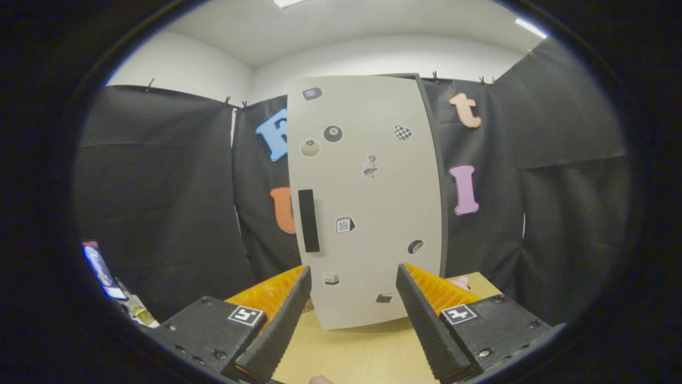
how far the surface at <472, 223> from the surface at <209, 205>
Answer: 151.0cm.
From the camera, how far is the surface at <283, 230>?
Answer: 108.5cm.
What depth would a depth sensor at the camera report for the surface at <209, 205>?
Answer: 90.8cm.
